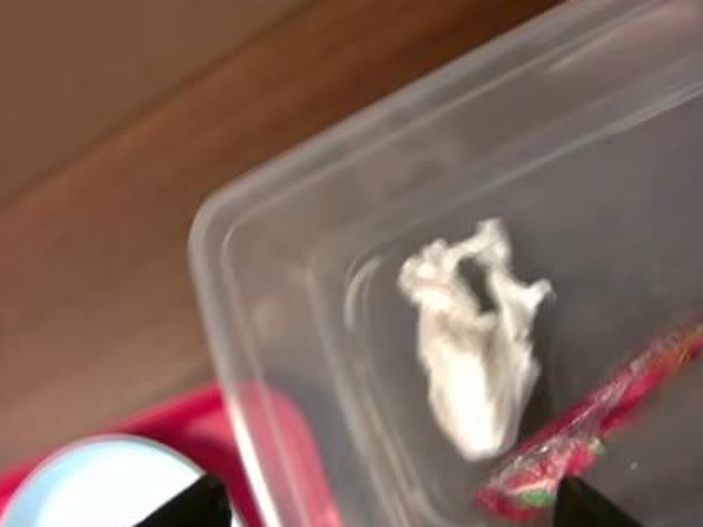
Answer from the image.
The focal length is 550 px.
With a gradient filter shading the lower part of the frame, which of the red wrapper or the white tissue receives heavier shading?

the red wrapper

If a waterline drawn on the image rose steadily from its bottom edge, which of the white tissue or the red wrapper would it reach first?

the red wrapper

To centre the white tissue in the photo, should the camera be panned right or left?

right

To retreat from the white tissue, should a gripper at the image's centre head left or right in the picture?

left

